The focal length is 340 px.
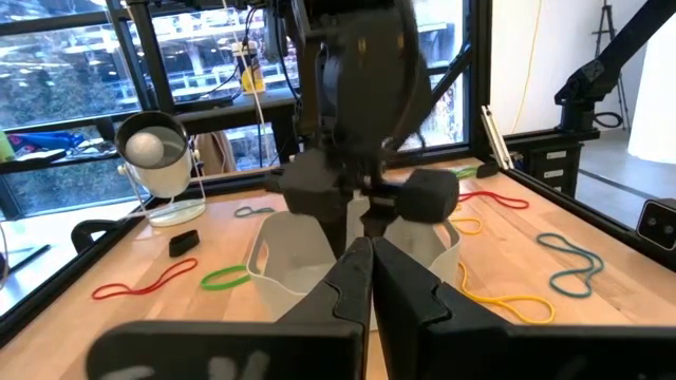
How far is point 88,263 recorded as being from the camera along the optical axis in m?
0.508

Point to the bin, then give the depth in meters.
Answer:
(299,257), 0.428 meters

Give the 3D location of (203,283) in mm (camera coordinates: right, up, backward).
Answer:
(-175, -113, -433)

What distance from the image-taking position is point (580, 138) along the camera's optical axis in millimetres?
730

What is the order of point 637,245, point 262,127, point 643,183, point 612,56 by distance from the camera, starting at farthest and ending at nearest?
1. point 643,183
2. point 262,127
3. point 612,56
4. point 637,245

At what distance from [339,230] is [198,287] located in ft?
0.718

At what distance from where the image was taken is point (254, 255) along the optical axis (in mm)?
332

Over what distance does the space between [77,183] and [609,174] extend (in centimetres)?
426.5

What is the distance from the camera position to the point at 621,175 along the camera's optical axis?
2281 mm

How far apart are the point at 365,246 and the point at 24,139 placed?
1.846 metres

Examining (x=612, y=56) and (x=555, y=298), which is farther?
(x=612, y=56)

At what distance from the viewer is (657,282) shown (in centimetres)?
32.9

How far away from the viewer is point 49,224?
2897 millimetres

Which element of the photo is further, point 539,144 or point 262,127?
point 262,127

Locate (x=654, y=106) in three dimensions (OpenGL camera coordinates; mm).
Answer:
(1951, 550, -2108)

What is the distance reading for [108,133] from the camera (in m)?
1.627

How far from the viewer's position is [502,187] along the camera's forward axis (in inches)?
23.51

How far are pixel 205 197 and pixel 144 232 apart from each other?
0.542 feet
